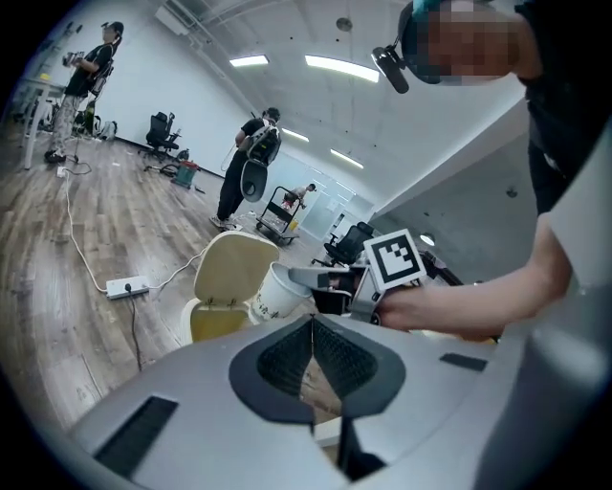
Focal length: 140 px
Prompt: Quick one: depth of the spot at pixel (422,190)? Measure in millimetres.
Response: ~2007 millimetres

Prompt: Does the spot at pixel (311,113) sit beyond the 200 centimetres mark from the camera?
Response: yes

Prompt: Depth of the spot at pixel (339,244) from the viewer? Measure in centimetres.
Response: ~268.6 centimetres

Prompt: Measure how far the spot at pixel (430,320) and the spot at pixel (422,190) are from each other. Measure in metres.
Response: ~2.777 metres

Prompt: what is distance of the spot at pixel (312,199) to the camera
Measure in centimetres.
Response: ~566.0 centimetres

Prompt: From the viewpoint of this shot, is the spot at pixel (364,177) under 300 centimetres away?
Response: no

